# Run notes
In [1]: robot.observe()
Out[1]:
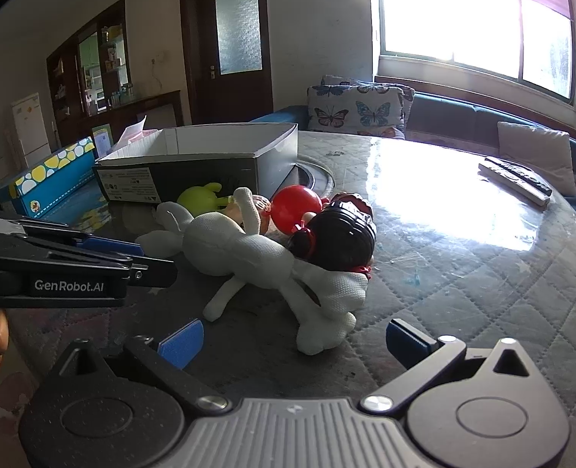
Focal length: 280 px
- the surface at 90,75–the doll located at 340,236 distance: 460 cm
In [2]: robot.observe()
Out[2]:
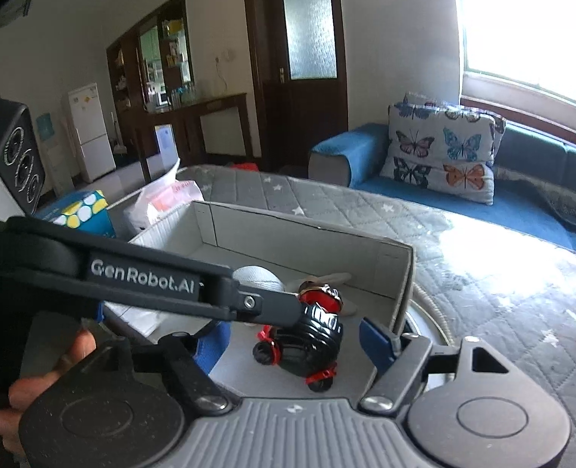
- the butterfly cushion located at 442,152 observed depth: 122 cm
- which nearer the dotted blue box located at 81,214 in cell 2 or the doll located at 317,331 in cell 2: The doll
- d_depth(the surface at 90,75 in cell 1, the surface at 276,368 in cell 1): 271 cm
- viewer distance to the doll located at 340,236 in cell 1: 20 cm
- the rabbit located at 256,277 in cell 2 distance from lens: 25 cm
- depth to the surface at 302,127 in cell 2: 230 cm
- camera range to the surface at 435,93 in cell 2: 143 cm
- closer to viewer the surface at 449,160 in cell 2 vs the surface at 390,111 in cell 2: The surface at 449,160 in cell 2
